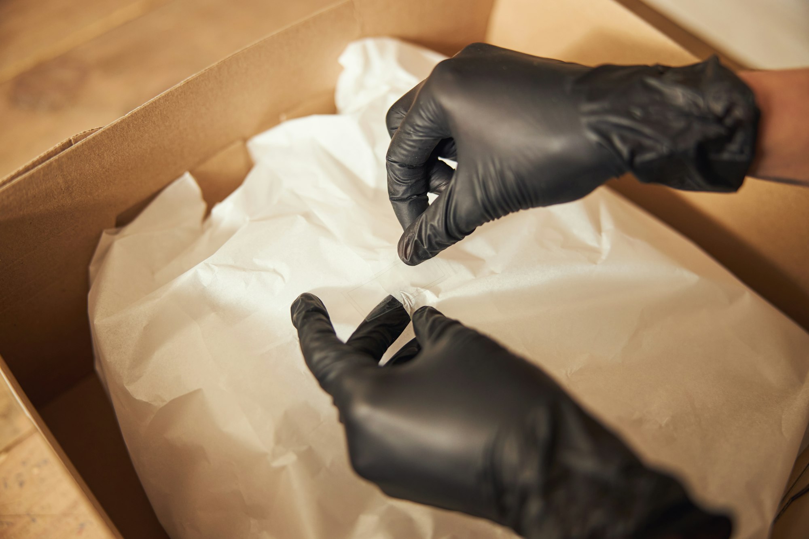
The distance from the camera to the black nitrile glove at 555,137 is 287 mm.
